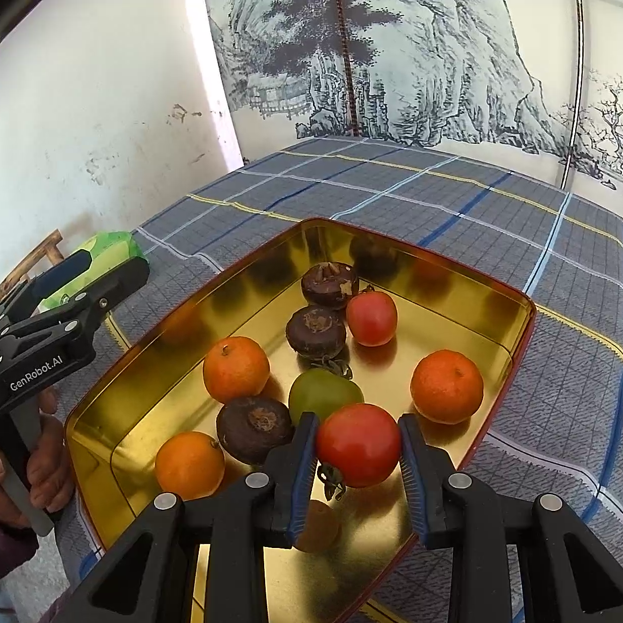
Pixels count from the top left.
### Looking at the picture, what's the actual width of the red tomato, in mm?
30 millimetres

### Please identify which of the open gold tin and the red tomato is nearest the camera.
The red tomato

